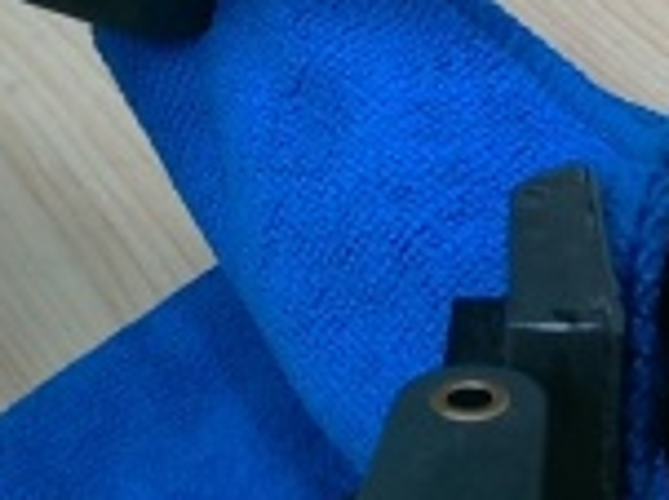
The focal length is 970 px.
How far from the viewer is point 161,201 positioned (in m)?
0.275

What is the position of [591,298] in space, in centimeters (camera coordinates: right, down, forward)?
(2.1, 0.4, 7.5)

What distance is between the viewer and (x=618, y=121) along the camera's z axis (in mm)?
108

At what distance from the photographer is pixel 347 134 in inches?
5.14

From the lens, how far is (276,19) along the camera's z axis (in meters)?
0.153

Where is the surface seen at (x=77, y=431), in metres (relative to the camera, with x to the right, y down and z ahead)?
(-0.050, 0.036, 0.213)

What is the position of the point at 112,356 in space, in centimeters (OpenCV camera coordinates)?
(-4.7, 2.3, 22.9)

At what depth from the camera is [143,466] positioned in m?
0.203

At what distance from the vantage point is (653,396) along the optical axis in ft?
0.278

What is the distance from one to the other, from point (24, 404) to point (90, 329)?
0.032 meters

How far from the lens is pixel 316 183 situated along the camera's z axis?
0.130 metres

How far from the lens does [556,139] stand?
0.371 feet

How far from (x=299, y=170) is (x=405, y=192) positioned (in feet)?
0.061

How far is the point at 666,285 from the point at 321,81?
6.7 cm

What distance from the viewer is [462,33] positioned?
0.130 m

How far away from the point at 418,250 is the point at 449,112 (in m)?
0.020
